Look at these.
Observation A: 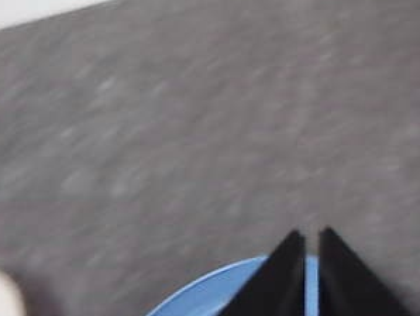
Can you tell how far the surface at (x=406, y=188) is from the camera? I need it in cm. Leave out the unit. 40.6
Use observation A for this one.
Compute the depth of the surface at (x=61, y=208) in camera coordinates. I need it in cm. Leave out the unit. 57.5
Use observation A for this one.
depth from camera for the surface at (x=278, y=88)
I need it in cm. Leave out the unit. 55.0
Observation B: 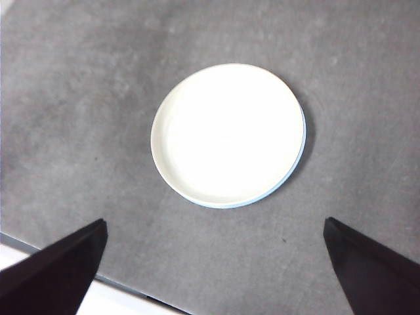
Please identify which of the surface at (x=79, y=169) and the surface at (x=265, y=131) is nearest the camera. surface at (x=265, y=131)
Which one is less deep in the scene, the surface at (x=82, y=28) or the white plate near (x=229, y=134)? white plate near (x=229, y=134)
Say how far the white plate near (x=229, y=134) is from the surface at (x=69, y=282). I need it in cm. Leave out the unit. 33.4
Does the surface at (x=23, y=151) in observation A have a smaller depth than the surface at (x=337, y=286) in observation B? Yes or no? no
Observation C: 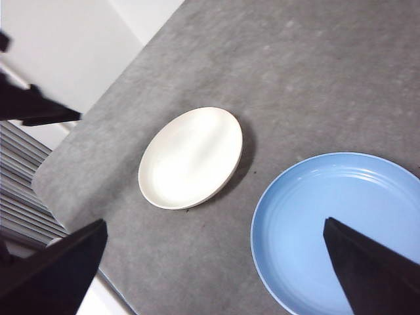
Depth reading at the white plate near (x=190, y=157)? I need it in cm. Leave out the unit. 51.6
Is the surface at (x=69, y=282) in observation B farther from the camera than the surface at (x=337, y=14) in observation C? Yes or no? no
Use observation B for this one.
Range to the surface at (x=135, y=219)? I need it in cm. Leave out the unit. 40.9
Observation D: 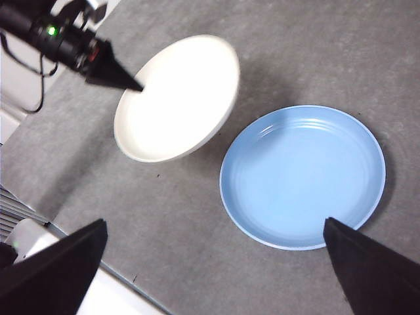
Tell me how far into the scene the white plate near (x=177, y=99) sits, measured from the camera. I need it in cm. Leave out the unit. 40.8
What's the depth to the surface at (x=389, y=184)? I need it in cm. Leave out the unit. 34.4
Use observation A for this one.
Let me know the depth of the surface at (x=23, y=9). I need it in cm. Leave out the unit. 92.6
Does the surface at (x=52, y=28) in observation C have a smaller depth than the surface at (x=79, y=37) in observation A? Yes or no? no
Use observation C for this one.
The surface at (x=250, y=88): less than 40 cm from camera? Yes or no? no
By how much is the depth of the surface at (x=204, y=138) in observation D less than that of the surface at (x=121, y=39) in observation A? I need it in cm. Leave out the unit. 42.2
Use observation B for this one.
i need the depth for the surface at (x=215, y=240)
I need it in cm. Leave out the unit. 36.7
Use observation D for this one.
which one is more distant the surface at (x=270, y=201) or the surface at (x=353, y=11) surface at (x=353, y=11)
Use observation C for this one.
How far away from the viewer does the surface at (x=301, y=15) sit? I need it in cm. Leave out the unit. 59.4
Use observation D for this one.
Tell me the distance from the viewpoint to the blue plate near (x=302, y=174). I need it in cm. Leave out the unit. 38.4
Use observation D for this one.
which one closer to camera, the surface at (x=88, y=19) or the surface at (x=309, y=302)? surface at (x=309, y=302)
